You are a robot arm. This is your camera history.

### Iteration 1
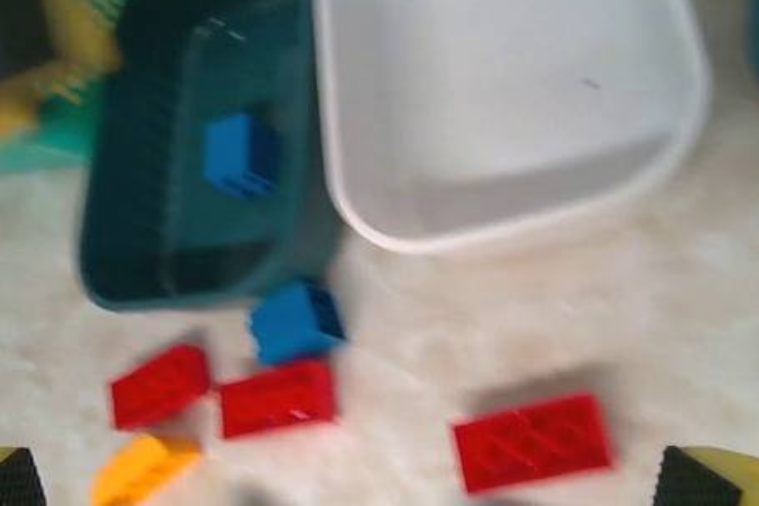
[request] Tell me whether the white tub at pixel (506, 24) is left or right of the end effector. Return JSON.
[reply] {"estimate": "right"}
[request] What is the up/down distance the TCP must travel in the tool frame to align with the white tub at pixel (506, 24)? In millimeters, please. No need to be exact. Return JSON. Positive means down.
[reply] {"down_mm": -17}

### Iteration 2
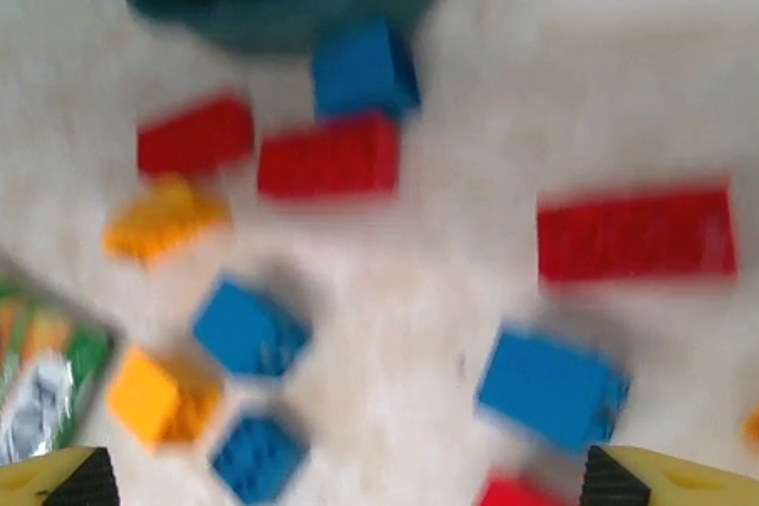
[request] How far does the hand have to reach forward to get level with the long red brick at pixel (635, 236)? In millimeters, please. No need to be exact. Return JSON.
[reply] {"estimate_mm": 134}

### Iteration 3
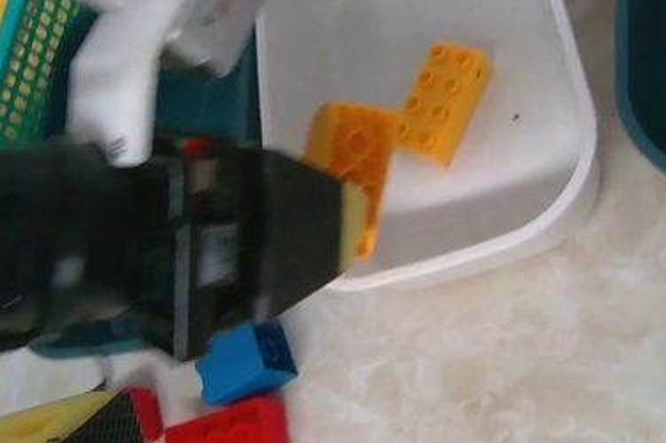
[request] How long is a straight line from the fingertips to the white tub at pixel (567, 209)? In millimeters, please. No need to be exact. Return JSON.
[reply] {"estimate_mm": 200}

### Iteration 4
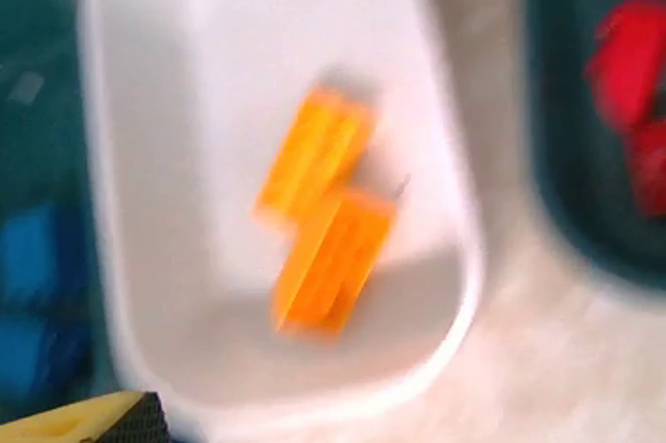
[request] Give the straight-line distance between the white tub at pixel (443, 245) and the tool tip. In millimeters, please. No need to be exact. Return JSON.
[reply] {"estimate_mm": 224}
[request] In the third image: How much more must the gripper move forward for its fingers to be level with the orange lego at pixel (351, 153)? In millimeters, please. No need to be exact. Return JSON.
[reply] {"estimate_mm": 187}

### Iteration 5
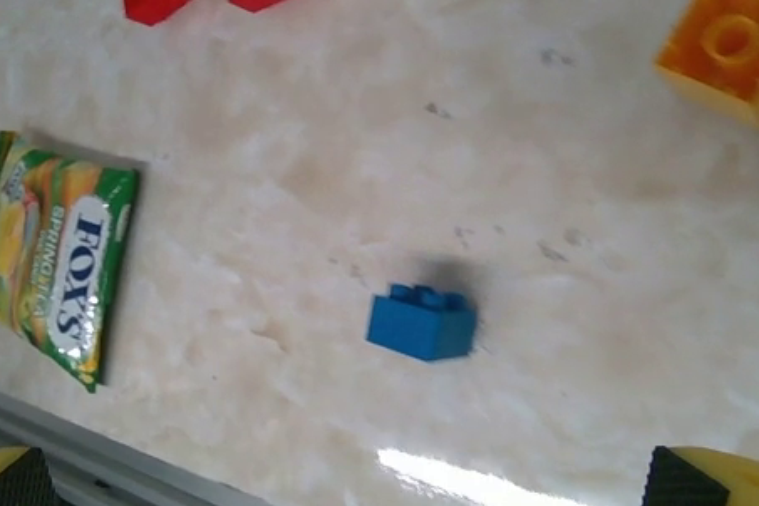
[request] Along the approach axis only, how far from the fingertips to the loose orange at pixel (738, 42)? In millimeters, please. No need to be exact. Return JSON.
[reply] {"estimate_mm": 125}
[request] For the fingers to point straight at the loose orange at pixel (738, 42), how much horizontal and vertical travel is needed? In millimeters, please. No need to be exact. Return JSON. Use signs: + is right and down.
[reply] {"right_mm": 113, "down_mm": -39}
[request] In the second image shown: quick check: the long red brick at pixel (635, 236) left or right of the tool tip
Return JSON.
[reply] {"estimate": "right"}
